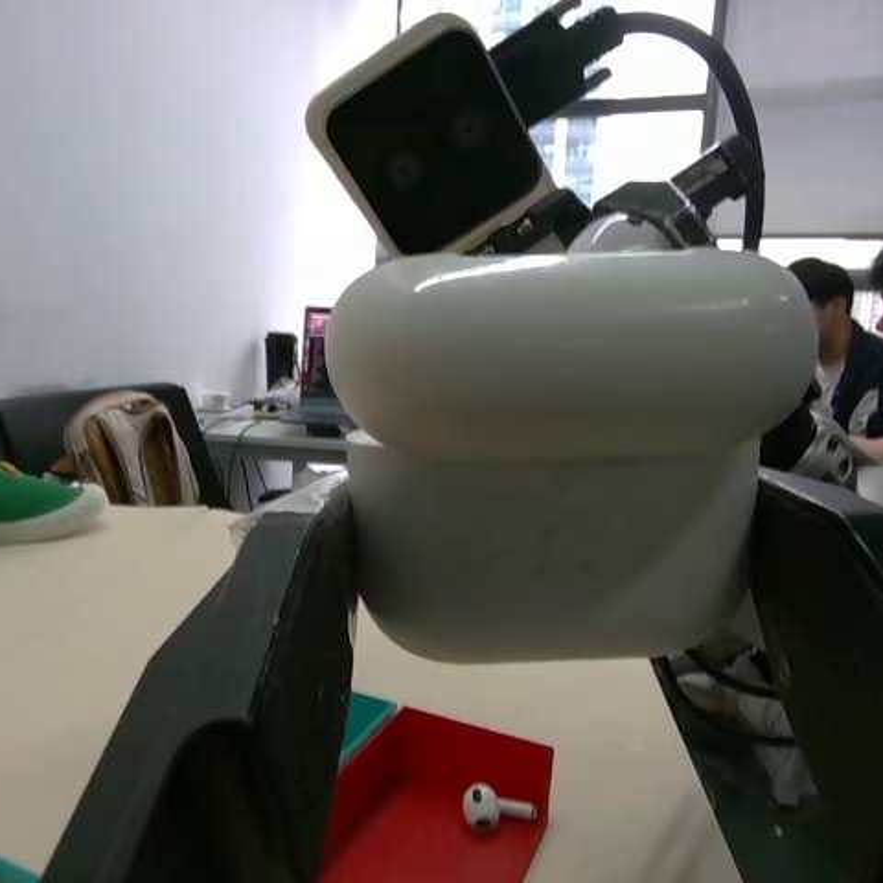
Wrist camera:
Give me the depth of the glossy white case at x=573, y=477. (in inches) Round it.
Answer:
3 inches
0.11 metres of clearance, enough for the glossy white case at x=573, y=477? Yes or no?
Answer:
Yes
